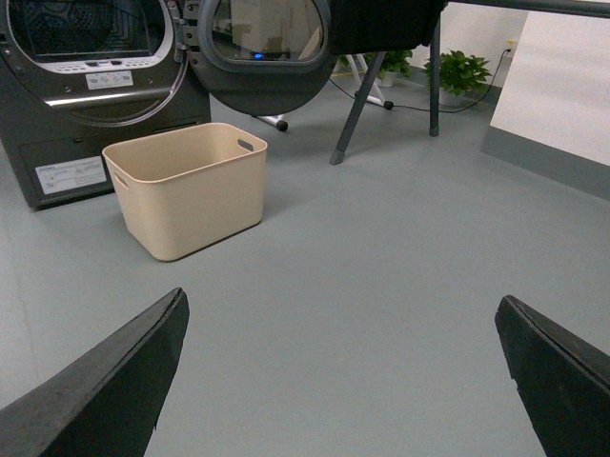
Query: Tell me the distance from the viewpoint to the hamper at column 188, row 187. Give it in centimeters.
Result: 90.1
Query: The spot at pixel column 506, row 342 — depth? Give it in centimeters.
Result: 9.6
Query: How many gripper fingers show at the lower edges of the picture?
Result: Two gripper fingers show at the lower edges.
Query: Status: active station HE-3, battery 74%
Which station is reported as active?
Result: HE-3
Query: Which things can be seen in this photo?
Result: There is a front-loading laundry machine with its door open, a beige basket, green plants, dark metal legs and a grey floor.
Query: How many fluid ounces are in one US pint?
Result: 16 fluid ounces
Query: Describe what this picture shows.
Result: A beige basket sits on a grey floor in front of an open front-loading laundry machine, with green plants in the background.
